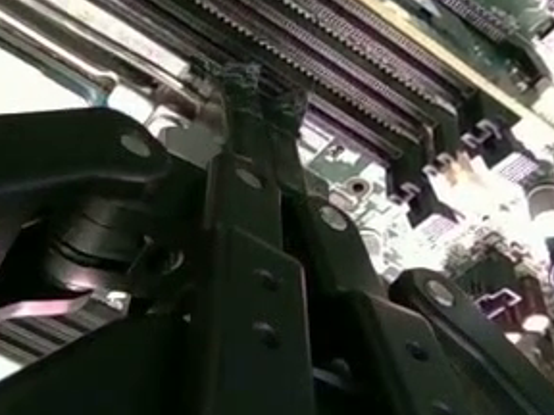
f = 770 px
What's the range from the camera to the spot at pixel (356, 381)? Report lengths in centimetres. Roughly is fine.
about 9 centimetres
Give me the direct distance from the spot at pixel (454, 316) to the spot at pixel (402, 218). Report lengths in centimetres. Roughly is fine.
about 7 centimetres
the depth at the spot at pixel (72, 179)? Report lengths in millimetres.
about 98 millimetres
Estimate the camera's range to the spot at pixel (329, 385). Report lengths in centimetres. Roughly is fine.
about 9 centimetres
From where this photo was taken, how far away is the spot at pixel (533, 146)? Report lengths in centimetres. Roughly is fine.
about 15 centimetres
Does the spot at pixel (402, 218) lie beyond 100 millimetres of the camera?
yes
